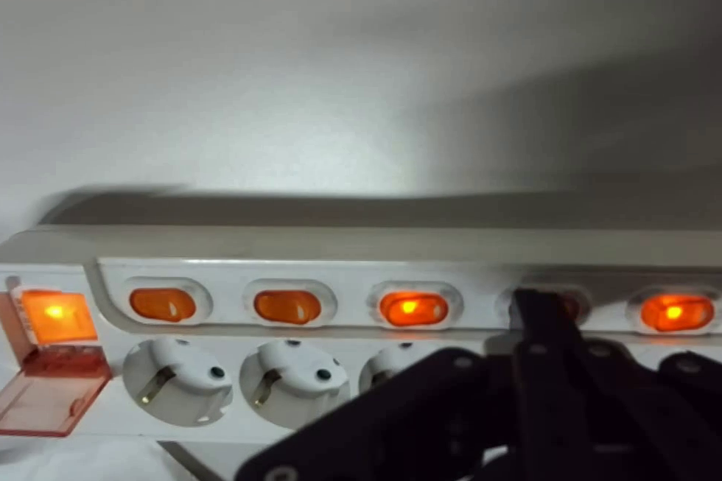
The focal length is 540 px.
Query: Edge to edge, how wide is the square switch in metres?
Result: ~0.022 meters
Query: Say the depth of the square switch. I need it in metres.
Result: ~0.187 meters
